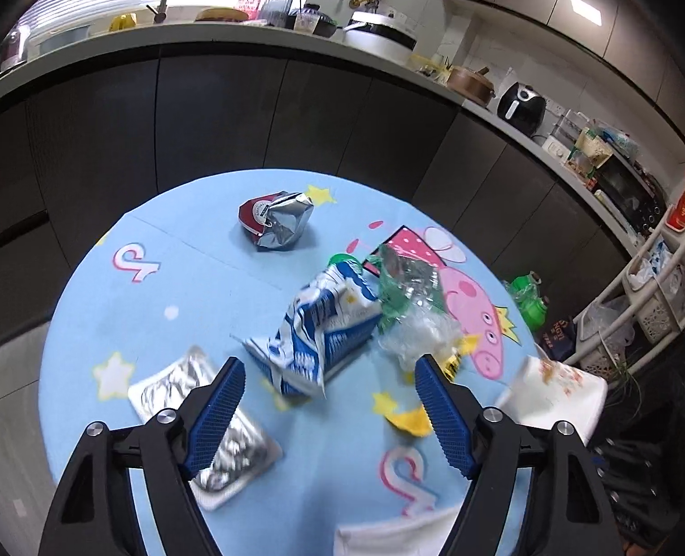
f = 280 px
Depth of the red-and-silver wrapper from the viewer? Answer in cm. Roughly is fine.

Approx. 26 centimetres

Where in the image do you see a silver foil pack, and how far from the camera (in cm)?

(242, 445), 14 centimetres

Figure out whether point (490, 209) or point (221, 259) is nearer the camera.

Point (221, 259)

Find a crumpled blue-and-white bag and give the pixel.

(322, 332)

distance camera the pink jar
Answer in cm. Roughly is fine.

Not in the image

